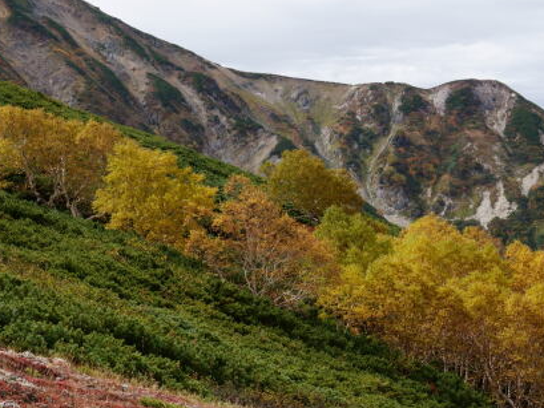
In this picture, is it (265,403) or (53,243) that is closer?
(265,403)

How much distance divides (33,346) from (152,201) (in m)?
29.1

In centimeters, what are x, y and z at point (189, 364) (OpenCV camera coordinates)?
(-332, 650, 2343)

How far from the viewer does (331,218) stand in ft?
206

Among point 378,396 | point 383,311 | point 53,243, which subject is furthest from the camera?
point 383,311

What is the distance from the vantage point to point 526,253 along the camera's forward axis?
6834cm

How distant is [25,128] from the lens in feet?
170

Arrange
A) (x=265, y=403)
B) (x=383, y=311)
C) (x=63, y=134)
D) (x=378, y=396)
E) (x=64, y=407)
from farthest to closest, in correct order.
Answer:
(x=63, y=134) > (x=383, y=311) > (x=378, y=396) > (x=265, y=403) > (x=64, y=407)

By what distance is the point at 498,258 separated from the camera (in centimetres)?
6163

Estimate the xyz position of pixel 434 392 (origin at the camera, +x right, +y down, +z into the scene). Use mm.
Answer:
(10239, 11893, 36325)

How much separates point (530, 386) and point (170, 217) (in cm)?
3440

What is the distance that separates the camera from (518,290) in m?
62.5

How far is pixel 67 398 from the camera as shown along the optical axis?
42.8 feet

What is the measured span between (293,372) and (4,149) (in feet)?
113

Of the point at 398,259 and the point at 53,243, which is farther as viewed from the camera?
the point at 398,259

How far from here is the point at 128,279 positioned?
34.1 meters

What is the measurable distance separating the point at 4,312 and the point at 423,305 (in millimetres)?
30833

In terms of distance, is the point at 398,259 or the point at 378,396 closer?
the point at 378,396

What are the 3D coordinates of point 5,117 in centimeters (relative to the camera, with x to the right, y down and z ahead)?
(-2376, -774, 5135)

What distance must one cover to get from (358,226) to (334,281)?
13957 mm

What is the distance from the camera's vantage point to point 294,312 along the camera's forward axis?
43.1 meters

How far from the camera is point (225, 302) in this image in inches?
1470

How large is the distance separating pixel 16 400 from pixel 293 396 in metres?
14.4
